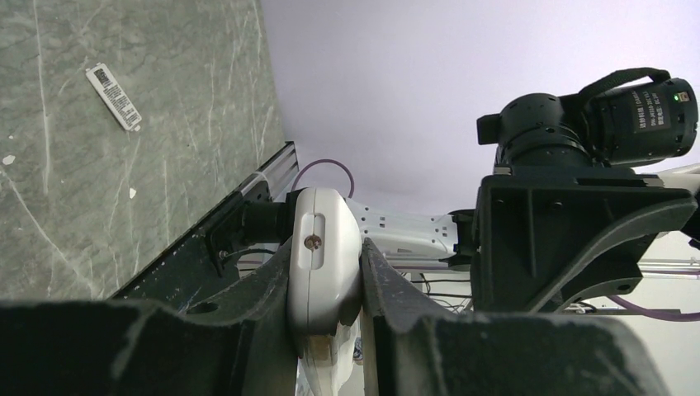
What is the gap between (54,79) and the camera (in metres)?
0.266

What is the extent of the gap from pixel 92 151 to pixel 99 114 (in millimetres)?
34

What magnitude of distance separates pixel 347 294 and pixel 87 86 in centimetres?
31.7

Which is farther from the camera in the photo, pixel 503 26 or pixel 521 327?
pixel 503 26

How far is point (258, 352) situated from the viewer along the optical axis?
71mm

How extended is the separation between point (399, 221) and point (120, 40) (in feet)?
1.303

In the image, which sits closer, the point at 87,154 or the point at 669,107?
the point at 669,107

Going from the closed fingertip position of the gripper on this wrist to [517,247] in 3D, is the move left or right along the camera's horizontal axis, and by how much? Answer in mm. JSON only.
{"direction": "right", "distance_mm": 94}

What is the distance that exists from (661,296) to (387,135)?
2.288 feet

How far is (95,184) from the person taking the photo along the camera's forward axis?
0.979ft

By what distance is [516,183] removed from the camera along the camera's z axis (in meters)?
0.199

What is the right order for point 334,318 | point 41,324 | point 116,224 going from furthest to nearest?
point 116,224 > point 334,318 > point 41,324

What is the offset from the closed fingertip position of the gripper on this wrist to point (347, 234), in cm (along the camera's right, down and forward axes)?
(0.5, -0.7, -4.2)

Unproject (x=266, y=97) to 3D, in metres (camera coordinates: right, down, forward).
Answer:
(-0.154, -0.190, 0.659)

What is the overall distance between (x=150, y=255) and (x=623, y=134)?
16.42 inches

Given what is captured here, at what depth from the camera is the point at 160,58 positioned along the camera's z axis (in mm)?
380

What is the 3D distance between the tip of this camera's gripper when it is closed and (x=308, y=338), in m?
0.059

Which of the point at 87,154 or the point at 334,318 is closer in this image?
the point at 334,318

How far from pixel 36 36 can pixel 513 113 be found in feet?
1.176

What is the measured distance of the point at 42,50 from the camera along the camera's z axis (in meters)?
0.258

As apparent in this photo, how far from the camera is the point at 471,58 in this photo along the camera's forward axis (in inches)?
25.94

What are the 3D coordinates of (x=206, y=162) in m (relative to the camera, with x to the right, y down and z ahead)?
(-0.186, -0.050, 0.463)

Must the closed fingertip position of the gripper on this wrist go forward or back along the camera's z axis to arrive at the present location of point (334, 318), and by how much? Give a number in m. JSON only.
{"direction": "back", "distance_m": 0.057}

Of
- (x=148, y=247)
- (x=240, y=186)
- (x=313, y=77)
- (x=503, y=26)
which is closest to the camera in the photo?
(x=148, y=247)

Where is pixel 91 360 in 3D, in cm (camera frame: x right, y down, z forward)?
(-2.3, 1.4, 3.2)

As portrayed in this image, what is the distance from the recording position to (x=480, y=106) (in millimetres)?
691

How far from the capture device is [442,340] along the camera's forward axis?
0.038m
